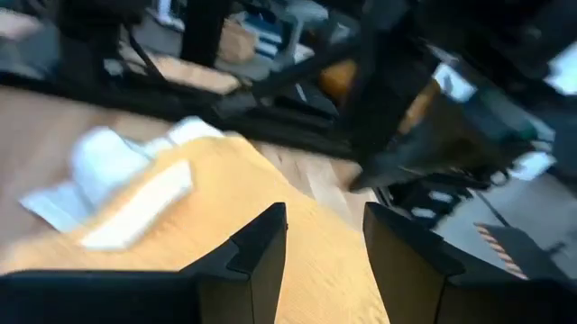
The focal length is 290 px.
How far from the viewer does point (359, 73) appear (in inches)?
6.35

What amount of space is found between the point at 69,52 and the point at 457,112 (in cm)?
35.6

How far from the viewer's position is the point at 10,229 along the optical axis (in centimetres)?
20.2

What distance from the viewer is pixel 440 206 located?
49.3 cm

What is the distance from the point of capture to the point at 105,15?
29.3 centimetres

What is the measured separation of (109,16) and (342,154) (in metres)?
0.32

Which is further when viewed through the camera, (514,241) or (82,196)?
(514,241)

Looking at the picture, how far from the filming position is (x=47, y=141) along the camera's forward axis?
0.27 meters

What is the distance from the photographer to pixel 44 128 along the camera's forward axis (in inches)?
11.09

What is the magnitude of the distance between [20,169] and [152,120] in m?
0.14

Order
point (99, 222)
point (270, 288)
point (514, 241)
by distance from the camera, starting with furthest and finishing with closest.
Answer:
point (514, 241)
point (99, 222)
point (270, 288)

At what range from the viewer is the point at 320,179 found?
0.38 meters

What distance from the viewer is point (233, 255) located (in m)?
0.07

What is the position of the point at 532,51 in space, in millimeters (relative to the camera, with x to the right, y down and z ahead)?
(95, -45, 114)

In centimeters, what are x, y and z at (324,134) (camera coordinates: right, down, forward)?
(4.9, -4.5, 43.0)

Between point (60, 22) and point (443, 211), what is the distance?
57.5 centimetres

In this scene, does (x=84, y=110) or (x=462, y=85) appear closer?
(x=462, y=85)

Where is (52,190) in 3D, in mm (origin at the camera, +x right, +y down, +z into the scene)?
(-193, 20, 234)

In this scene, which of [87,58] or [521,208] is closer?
[87,58]

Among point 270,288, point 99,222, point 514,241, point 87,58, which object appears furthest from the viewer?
point 514,241

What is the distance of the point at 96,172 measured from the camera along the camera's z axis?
211 mm

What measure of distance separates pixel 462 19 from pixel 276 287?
12.7cm

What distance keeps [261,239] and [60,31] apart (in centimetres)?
33.5
